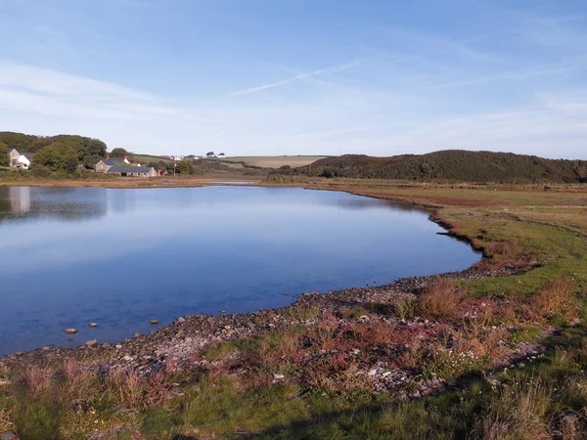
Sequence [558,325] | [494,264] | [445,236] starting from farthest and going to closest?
[445,236]
[494,264]
[558,325]

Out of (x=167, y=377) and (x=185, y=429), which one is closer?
(x=185, y=429)

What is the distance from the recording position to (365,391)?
28.9ft

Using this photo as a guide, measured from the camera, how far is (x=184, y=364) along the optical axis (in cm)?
1101

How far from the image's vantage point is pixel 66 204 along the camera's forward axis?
184 ft

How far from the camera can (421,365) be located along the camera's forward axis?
9766 mm

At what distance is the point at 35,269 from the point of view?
23203 millimetres

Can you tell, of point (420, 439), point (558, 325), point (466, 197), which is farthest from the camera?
point (466, 197)

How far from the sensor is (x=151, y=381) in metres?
9.22

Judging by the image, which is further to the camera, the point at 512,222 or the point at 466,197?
the point at 466,197

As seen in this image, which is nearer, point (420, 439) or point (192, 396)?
point (420, 439)

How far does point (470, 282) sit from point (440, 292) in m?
5.57

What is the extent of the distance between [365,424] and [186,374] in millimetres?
4700

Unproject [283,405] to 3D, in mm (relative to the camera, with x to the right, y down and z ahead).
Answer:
(-196, 3538, 8258)

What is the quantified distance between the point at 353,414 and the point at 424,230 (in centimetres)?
3714

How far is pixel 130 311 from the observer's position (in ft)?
56.1

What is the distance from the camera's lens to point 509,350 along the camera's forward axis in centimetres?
1079

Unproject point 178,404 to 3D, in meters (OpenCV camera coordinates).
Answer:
(-2.22, 3.56, 8.35)

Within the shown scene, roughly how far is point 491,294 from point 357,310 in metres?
5.35

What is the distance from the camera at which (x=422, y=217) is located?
177 ft

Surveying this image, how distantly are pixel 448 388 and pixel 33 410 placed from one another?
26.3 ft

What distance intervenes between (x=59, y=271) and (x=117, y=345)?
40.5 feet

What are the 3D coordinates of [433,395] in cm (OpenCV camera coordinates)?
(279, 349, 861)
